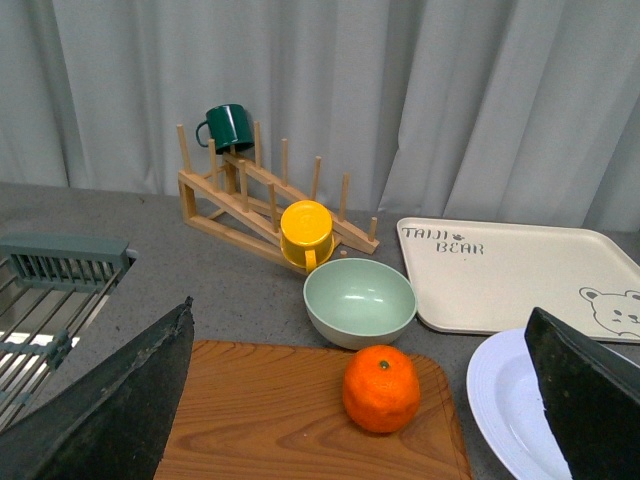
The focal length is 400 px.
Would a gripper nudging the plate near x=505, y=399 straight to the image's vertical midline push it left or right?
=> Left.
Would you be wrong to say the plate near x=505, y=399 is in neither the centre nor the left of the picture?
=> No.
